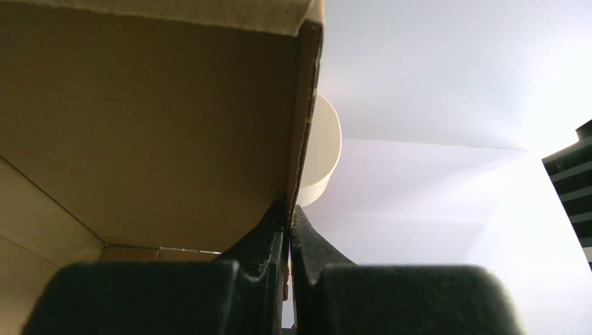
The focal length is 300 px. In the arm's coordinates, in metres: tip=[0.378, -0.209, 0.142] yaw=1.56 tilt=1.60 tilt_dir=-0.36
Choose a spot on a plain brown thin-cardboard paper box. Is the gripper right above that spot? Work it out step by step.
Plain brown thin-cardboard paper box: at (157, 90)
Where the gripper would land: (235, 205)
Gap right in the image: about 0.064 m (measured in the arm's xy plane; from this camera angle, the point appears left of the landing spot)
Gap up in the image: about -0.021 m (measured in the arm's xy plane; from this camera angle, the point appears above the landing spot)
Image right, in the arm's axes = (cos(yaw), sin(yaw)) = (cos(1.56), sin(1.56)) = (0.011, 1.000)
Image up, in the arm's axes = (-sin(yaw), cos(yaw)) = (-1.000, 0.011)
Move = gap right * image right + gap up * image up = 0.064 * (0.011, 1.000) + (-0.021) * (-1.000, 0.011) = (0.022, 0.064) m
New position = tip + move = (0.378, -0.209) + (0.022, 0.064) = (0.400, -0.145) m
Distance to move = sqrt(0.022^2 + 0.064^2) = 0.068 m
Lined up (within 0.02 m)? 0.068 >= 0.02, so no
